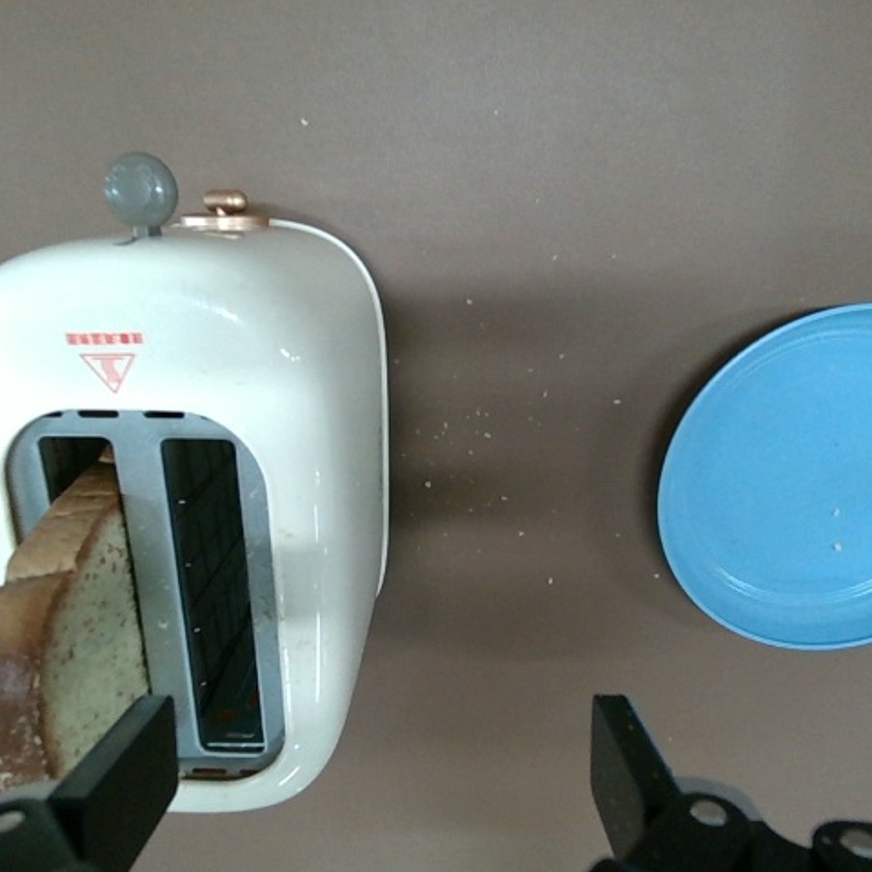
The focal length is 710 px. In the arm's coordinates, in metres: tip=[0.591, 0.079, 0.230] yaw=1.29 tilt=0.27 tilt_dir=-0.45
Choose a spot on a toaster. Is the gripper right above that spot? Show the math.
Toaster: pixel (204, 346)
Going straight down, the gripper lands at: (430, 405)
Error right in the picture ~ -0.062 m
Error up in the picture ~ 0.070 m
Picture right, in the arm's axes = (cos(yaw), sin(yaw)) = (cos(1.29), sin(1.29)) = (0.277, 0.961)
Picture up, in the arm's axes = (-sin(yaw), cos(yaw)) = (-0.961, 0.277)
Move = error right * picture right + error up * picture up = -0.062 * (0.277, 0.961) + 0.070 * (-0.961, 0.277) = (-0.084, -0.040) m
Goal = tip + move = (0.591, 0.079) + (-0.084, -0.040) = (0.507, 0.039) m
Length of the move = sqrt((-0.084)**2 + (-0.040)**2) = 0.093 m
Lined up (within 0.02 m)? 0.093 >= 0.02, so no
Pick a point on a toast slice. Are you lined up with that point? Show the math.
Toast slice: pixel (55, 663)
Going straight down, the gripper lands at: (430, 405)
Error right in the picture ~ -0.096 m
Error up in the picture ~ -0.009 m
Picture right, in the arm's axes = (cos(yaw), sin(yaw)) = (cos(1.29), sin(1.29)) = (0.277, 0.961)
Picture up, in the arm's axes = (-sin(yaw), cos(yaw)) = (-0.961, 0.277)
Move = error right * picture right + error up * picture up = -0.096 * (0.277, 0.961) + (-0.009) * (-0.961, 0.277) = (-0.018, -0.095) m
Goal = tip + move = (0.591, 0.079) + (-0.018, -0.095) = (0.573, -0.016) m
Length of the move = sqrt((-0.018)**2 + (-0.095)**2) = 0.097 m
Lined up (within 0.02 m)? 0.097 >= 0.02, so no
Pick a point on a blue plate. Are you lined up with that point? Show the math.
Blue plate: pixel (834, 480)
Going straight down, the gripper lands at: (430, 405)
Error right in the picture ~ 0.225 m
Error up in the picture ~ -0.045 m
Picture right, in the arm's axes = (cos(yaw), sin(yaw)) = (cos(1.29), sin(1.29)) = (0.277, 0.961)
Picture up, in the arm's axes = (-sin(yaw), cos(yaw)) = (-0.961, 0.277)
Move = error right * picture right + error up * picture up = 0.225 * (0.277, 0.961) + (-0.045) * (-0.961, 0.277) = (0.106, 0.204) m
Goal = tip + move = (0.591, 0.079) + (0.106, 0.204) = (0.697, 0.283) m
Length of the move = sqrt(0.106**2 + 0.204**2) = 0.230 m
Lined up (within 0.02 m)? 0.230 >= 0.02, so no
